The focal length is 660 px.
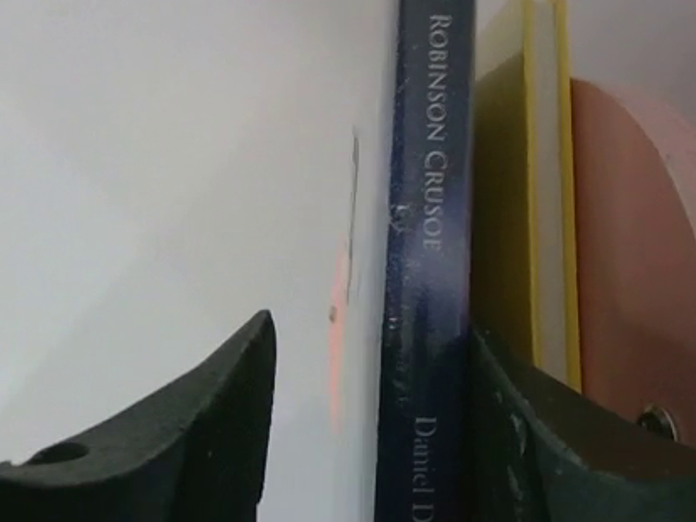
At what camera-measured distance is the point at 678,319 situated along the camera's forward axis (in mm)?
123

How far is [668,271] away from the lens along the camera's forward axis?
12.6 centimetres

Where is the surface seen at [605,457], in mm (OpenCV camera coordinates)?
(27, 21, 70)

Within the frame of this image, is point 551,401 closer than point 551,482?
No

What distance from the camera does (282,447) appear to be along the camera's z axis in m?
0.743

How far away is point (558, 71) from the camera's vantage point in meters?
0.168

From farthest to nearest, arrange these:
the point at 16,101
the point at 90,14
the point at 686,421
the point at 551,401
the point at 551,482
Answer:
the point at 16,101
the point at 90,14
the point at 686,421
the point at 551,401
the point at 551,482

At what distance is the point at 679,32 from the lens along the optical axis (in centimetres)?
48.3

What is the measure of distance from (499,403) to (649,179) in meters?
0.065

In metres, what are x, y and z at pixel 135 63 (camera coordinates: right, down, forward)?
(-0.149, -0.139, 0.461)

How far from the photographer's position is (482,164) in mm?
189

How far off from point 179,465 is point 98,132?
46.0cm

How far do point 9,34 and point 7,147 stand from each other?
87mm

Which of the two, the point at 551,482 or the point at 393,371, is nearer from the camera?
the point at 551,482

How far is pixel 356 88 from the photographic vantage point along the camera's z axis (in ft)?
1.603

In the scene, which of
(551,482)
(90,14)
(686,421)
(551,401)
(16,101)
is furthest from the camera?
(16,101)

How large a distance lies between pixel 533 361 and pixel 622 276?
0.028 meters

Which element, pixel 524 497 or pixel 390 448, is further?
pixel 390 448

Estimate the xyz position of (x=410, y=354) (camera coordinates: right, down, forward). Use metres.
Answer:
(0.012, 0.017, 0.123)

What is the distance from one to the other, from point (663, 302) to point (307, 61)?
0.388 m

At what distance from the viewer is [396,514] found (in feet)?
0.391

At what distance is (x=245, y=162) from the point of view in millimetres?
519

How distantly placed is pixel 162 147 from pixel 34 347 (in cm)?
24.6
